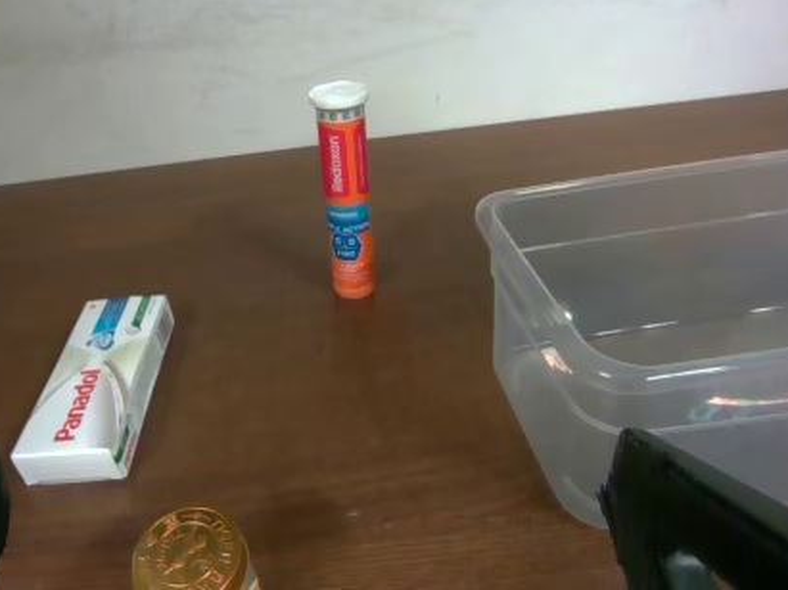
For the TCP to aim directly at the gold-lidded jar at x=192, y=554, the required in-plane correction is 0.040 meters left and 0.114 meters down.
With respect to the gripper tips, the lateral displacement of the white cap at x=338, y=94 is 0.014 meters right.
The Euclidean distance from the gripper fingertips to the white Panadol box at x=73, y=447 is 0.233 meters.
Seen from the wrist camera, the container at x=708, y=284 is offset from the fingertips by 0.217 meters right.
In the gripper's forward direction, the gap from the tips to the gold-lidded jar at x=192, y=554 measures 0.072 meters.
Measured along the approach axis, the fingertips are short of the white cap at x=338, y=94 by 0.271 meters.
